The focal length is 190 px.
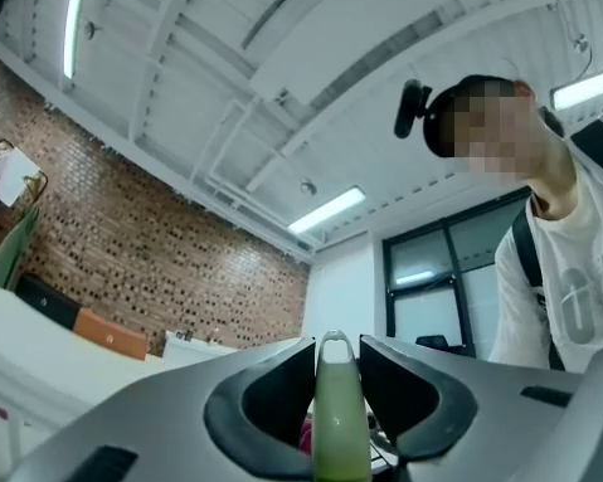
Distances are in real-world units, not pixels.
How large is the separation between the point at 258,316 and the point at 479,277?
282.2cm

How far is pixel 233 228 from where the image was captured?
280.9cm

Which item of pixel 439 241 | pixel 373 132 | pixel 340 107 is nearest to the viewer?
pixel 340 107

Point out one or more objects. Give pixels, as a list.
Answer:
- handle (338, 451)

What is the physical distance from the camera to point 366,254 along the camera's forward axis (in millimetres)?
2568

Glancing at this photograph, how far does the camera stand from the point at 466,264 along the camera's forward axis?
1681 mm

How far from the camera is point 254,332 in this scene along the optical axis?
245.2 cm

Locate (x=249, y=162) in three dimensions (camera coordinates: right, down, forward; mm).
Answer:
(-681, -998, 2353)

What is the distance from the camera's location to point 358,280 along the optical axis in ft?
8.14

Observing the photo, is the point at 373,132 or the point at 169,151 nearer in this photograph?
the point at 373,132

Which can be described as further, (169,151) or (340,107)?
(169,151)

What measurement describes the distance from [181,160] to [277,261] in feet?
6.97

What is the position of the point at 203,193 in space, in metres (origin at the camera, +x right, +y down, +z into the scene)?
(-1.384, -0.661, 2.540)

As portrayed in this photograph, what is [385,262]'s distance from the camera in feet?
8.43

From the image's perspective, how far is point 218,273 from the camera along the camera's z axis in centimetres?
244.0

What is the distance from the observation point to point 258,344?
242.2cm

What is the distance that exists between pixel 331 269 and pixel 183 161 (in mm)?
2812

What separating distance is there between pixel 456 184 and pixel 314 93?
191.9cm
